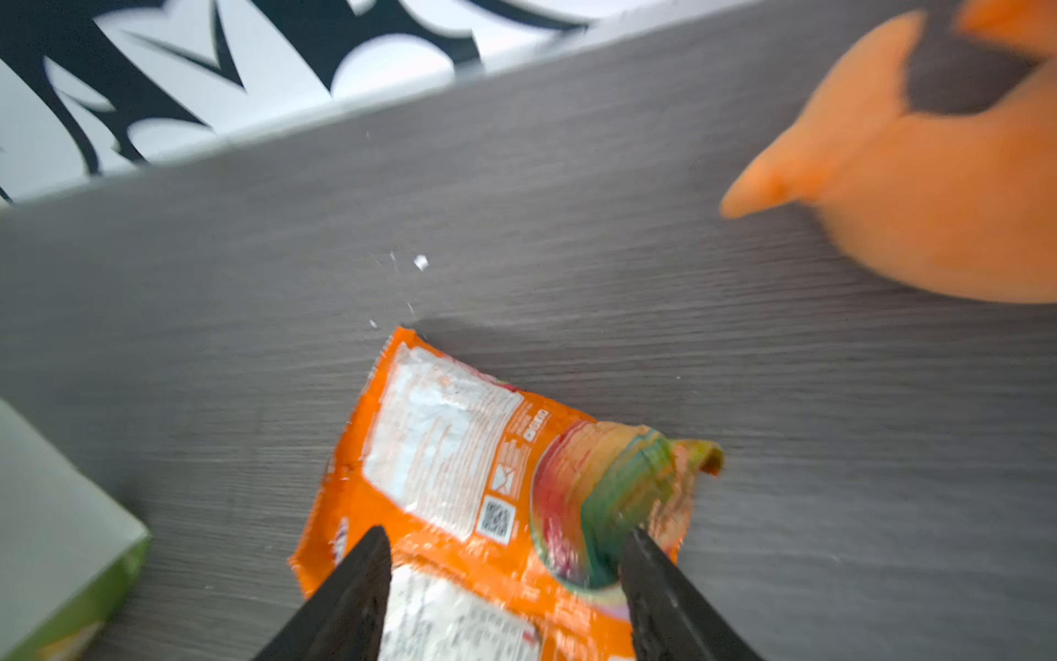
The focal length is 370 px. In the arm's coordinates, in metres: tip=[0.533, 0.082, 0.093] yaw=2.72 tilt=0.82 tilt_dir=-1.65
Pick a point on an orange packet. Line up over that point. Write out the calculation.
Orange packet: at (486, 475)
Where the gripper would land: (535, 523)
Gap right in the image: about -0.017 m
Gap up in the image: about 0.014 m
Image right, in the arm's axes = (cos(yaw), sin(yaw)) = (cos(2.72), sin(2.72)) = (-0.912, 0.409)
Image up, in the arm's axes = (-sin(yaw), cos(yaw)) = (-0.409, -0.912)
Move = gap right * image right + gap up * image up = -0.017 * (-0.912, 0.409) + 0.014 * (-0.409, -0.912) = (0.010, -0.020) m
Goal = tip + move = (0.533, 0.082) + (0.010, -0.020) = (0.543, 0.062) m
Distance to move = sqrt(0.010^2 + (-0.020)^2) = 0.022 m
Lined up to begin with (within 0.02 m)? 0.022 >= 0.02, so no
